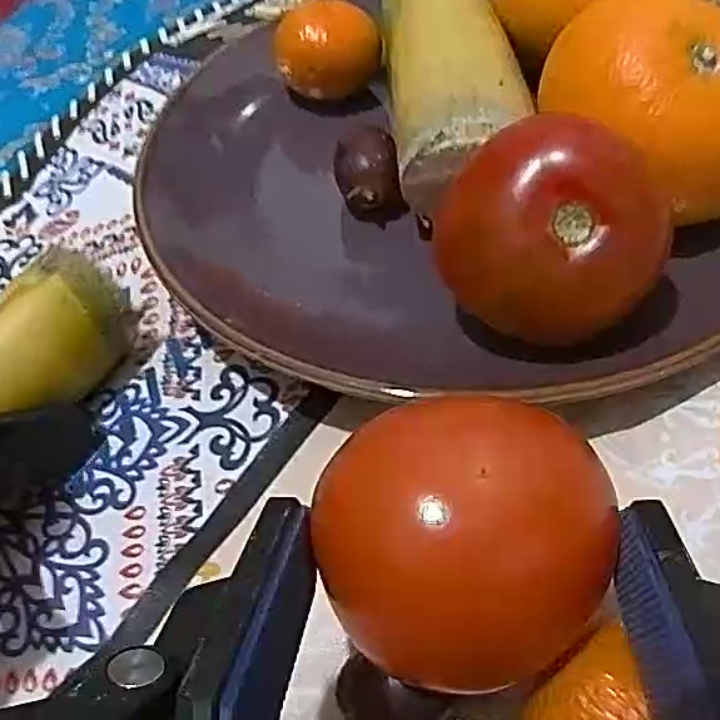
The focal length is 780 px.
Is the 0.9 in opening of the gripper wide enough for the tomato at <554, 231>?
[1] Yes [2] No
[2] No
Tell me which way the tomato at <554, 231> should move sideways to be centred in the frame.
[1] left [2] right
[1] left
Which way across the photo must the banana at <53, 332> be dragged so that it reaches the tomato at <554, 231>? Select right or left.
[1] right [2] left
[1] right
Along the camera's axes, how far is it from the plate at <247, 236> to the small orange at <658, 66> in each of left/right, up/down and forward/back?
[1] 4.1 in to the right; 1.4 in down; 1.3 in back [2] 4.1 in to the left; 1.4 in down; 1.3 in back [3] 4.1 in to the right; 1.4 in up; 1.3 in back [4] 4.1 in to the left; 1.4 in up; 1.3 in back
[3] 4.1 in to the right; 1.4 in up; 1.3 in back
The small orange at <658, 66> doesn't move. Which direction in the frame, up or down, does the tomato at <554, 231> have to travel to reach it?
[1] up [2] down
[1] up
